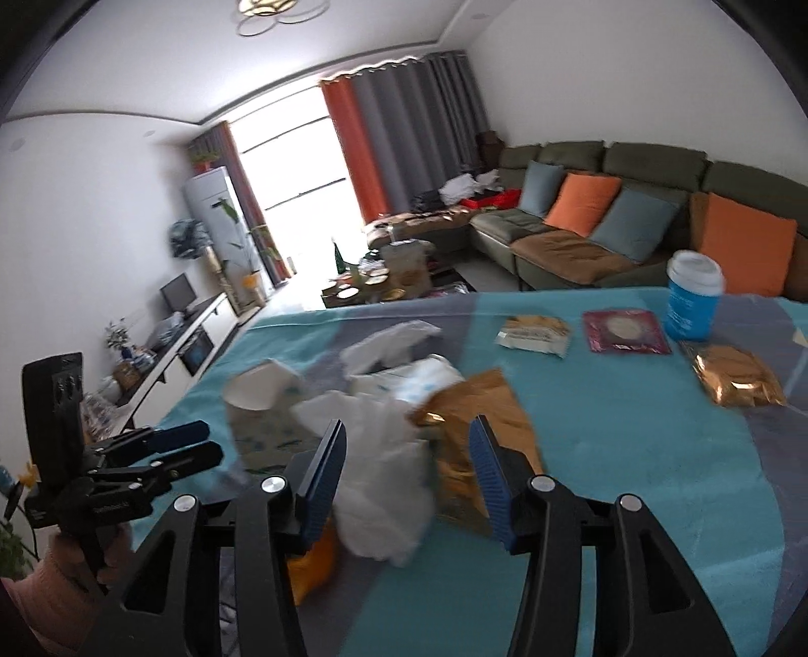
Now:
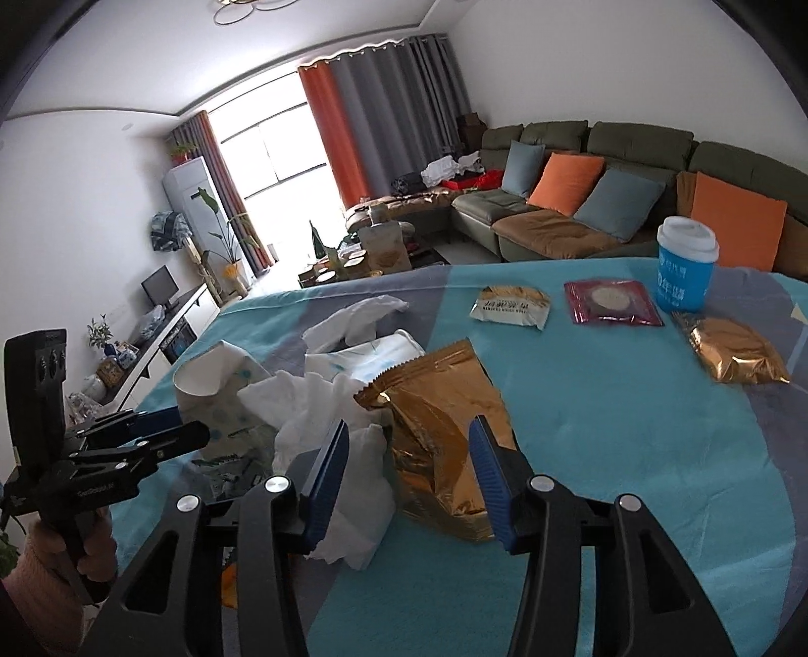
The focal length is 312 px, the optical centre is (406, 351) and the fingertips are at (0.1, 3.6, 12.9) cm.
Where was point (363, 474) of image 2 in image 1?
[408, 483]
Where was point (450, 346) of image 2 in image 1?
[485, 373]
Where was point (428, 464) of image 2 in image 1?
[469, 471]
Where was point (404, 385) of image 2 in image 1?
[447, 407]
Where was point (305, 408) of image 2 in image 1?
[359, 425]
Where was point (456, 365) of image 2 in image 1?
[490, 390]
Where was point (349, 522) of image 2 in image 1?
[395, 524]
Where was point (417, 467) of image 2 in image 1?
[461, 476]
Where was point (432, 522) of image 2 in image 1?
[469, 524]
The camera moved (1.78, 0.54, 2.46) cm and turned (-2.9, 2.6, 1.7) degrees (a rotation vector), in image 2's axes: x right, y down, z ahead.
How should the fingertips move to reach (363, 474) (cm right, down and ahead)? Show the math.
Same point in image 1: (408, 483)
Lens distortion: too large to triangulate
Estimated depth ≈ 13.6 cm
Right of the camera ≈ -2.0 cm
Down from the camera ≈ 5.7 cm
Offset = (right, down, depth) - fingertips = (-2.0, 5.7, 13.6) - (0.1, 3.6, 12.9) = (-2.1, 2.1, 0.7) cm
Is that point where the fingertips would close? no
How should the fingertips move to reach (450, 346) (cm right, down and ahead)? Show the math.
Same point in image 1: (485, 373)
Lens distortion: too large to triangulate
Estimated depth ≈ 17.9 cm
Right of the camera = (x - centre x) · depth / focal length = (450 - 406) · 17.9 / 312 = 2.5 cm
Down from the camera = (y - centre y) · depth / focal length = (346 - 351) · 17.9 / 312 = -0.3 cm
Offset = (right, down, depth) - fingertips = (2.5, -0.3, 17.9) - (0.1, 3.6, 12.9) = (2.4, -3.9, 5.0) cm
Is that point where the fingertips would close? no
